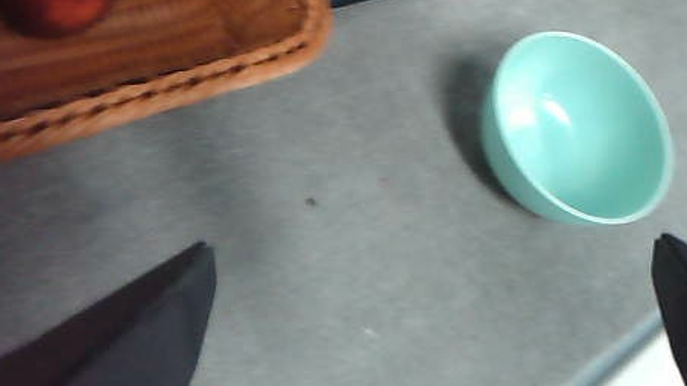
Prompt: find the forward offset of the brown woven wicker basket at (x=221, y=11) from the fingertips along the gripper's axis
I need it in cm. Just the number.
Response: 26.6

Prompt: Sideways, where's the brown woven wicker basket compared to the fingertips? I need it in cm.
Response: left 12.0

